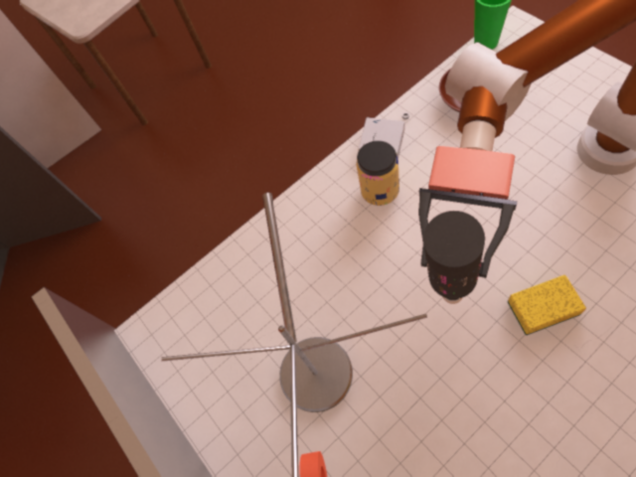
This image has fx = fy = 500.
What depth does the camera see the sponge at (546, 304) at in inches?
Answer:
28.7
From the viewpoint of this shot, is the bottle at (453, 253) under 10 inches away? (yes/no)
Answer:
no
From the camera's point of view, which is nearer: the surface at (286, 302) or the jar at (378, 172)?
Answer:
surface at (286, 302)
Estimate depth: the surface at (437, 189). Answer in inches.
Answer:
24.8
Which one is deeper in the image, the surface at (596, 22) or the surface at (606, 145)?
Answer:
surface at (606, 145)
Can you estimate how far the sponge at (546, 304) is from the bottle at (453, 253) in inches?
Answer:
12.7
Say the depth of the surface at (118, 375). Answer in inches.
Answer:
27.8
